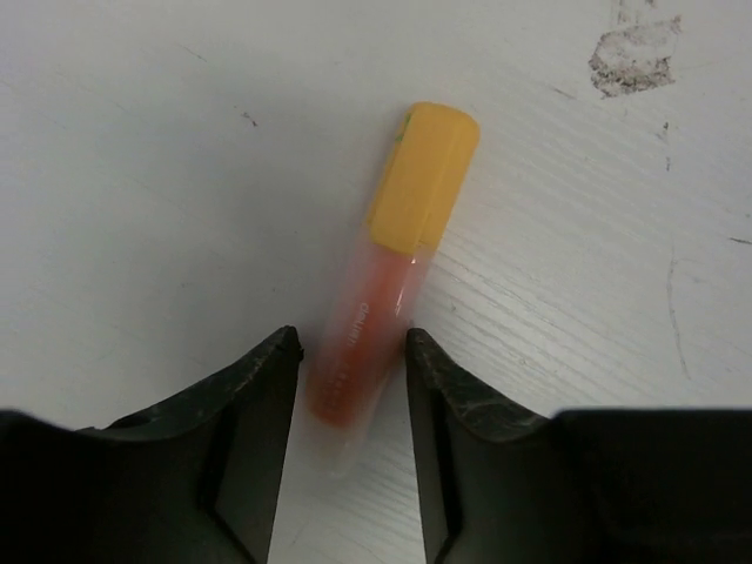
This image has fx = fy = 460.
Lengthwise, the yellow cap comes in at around four centimetres.
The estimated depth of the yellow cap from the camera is fourteen centimetres.
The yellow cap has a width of two centimetres.
